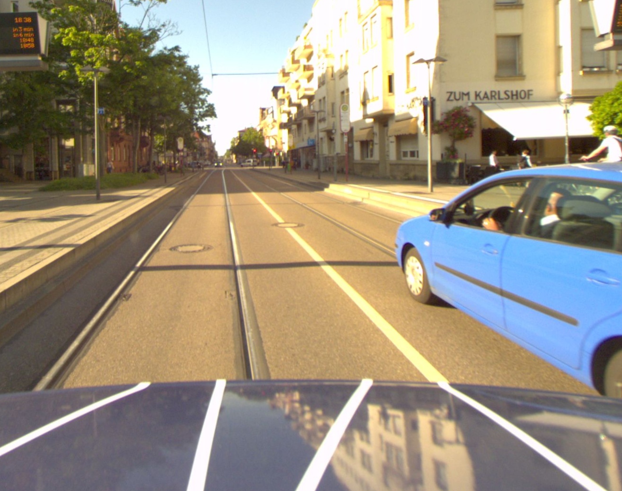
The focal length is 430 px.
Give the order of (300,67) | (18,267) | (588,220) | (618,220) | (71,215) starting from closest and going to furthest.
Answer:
(618,220) < (588,220) < (18,267) < (71,215) < (300,67)

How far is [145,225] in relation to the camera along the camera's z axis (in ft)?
33.4

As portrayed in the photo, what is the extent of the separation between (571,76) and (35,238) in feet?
79.3

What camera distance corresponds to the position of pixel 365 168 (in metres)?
33.5

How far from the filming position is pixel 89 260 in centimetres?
641

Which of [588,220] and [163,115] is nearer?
[588,220]

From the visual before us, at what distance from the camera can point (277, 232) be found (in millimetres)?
9878

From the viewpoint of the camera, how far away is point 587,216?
9.75 feet

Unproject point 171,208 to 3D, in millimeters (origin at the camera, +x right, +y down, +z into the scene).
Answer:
(-4904, -1225, 14420)

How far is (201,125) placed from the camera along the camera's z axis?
58443 mm

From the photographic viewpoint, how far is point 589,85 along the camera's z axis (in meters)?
22.5

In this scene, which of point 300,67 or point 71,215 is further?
point 300,67

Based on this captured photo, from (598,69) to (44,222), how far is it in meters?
24.7

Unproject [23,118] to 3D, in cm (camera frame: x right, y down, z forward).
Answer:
(-2051, -873, 2649)

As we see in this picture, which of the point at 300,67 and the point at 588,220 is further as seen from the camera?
the point at 300,67

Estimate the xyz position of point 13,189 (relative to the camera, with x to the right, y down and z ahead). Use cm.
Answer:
(-1727, -297, 2202)

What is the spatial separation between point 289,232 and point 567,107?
18.9 meters

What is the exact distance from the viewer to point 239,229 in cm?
1033

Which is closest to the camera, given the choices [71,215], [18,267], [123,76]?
[18,267]

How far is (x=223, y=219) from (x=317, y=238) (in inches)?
152

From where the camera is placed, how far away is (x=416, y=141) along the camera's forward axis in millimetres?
25873

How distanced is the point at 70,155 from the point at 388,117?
27.1 metres

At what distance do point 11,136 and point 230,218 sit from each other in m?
25.4
